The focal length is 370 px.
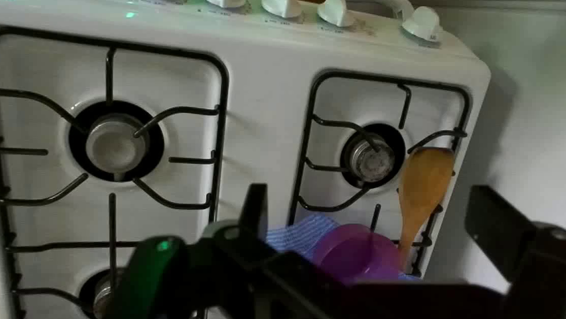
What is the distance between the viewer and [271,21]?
434mm

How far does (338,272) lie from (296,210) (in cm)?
10.3

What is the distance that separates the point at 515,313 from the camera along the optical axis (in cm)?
7.4

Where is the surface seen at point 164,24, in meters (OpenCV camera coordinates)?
(-0.122, -0.138, 0.386)

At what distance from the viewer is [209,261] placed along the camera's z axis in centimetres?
11.3

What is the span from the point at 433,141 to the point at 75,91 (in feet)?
1.487

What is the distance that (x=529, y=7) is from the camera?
515 millimetres

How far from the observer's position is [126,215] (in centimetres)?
47.8

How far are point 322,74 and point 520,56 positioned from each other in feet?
1.030

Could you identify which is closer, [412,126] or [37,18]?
[37,18]

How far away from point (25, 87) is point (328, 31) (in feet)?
1.098

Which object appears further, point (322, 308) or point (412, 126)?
point (412, 126)

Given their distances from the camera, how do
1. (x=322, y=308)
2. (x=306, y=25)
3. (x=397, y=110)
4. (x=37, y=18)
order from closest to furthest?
(x=322, y=308) → (x=37, y=18) → (x=306, y=25) → (x=397, y=110)

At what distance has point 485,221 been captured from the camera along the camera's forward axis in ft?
0.466

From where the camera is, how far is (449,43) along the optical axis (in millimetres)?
507

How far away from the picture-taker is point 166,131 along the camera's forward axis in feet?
1.457

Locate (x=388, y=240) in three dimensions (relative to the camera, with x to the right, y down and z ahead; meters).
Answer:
(0.140, 0.107, 0.489)

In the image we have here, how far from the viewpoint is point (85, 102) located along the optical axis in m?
0.415

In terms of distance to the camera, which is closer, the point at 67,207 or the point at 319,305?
the point at 319,305

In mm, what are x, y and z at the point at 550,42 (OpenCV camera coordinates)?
(362, -158, 491)

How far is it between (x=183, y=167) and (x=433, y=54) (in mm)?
349

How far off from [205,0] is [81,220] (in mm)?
304

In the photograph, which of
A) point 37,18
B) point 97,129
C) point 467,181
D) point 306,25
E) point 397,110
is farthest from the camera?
point 467,181
